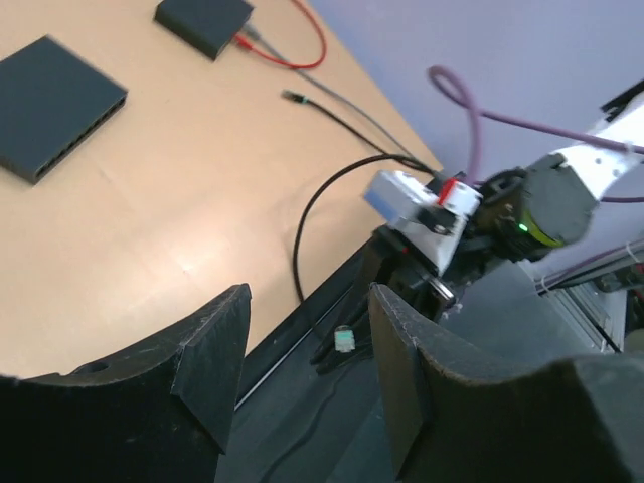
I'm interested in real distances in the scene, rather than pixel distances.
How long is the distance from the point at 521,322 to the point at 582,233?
531 mm

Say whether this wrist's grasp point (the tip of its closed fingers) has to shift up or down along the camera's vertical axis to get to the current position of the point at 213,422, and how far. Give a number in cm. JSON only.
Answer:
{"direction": "down", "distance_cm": 2.7}

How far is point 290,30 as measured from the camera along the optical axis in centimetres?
72.8

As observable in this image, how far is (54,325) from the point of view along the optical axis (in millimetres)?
347

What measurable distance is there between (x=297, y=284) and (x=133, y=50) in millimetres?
376

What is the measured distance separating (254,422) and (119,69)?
45.3 cm

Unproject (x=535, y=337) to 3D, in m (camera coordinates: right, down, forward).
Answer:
(0.402, 0.172, 0.744)

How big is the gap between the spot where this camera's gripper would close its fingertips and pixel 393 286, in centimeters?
14.9

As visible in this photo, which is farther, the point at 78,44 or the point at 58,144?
the point at 78,44

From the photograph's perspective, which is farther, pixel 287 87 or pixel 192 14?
pixel 287 87

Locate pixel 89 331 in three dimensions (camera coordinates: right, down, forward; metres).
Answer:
(-0.217, 0.078, 0.359)

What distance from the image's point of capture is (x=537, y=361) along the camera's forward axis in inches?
28.12

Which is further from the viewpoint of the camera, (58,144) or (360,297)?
(58,144)

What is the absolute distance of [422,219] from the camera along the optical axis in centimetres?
24.3

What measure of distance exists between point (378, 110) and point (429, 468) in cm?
77.8

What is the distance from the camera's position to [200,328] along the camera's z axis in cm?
9.8

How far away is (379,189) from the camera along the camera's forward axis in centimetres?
25.8

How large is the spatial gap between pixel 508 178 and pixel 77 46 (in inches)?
20.19

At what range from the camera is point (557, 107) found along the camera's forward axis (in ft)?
2.21

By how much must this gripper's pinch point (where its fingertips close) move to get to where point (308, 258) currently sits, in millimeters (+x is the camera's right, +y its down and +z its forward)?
(-16, -2, 382)

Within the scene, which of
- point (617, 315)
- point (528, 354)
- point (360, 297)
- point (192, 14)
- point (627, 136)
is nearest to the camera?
point (360, 297)

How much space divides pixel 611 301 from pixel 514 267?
413mm

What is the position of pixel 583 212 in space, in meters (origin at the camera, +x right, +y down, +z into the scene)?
(0.183, -0.024, 0.277)

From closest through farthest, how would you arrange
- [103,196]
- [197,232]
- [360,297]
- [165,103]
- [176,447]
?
[176,447], [360,297], [103,196], [197,232], [165,103]

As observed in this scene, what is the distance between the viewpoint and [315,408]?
0.45m

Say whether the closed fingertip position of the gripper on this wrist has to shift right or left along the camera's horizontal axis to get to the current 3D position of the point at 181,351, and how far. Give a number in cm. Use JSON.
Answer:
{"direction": "left", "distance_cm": 2.5}

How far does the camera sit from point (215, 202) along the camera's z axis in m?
0.49
